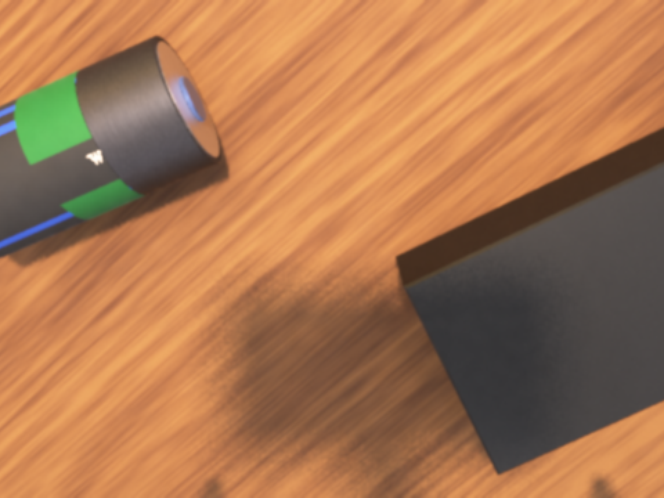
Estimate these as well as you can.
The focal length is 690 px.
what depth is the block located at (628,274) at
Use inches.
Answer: about 6.3 in
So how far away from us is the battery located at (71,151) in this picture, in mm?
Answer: about 157 mm
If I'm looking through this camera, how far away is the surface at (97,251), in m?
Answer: about 0.196 m
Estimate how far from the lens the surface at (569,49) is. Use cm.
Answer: about 18.0 cm
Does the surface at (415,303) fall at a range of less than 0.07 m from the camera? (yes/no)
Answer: no
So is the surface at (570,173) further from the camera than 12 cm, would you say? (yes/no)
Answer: yes
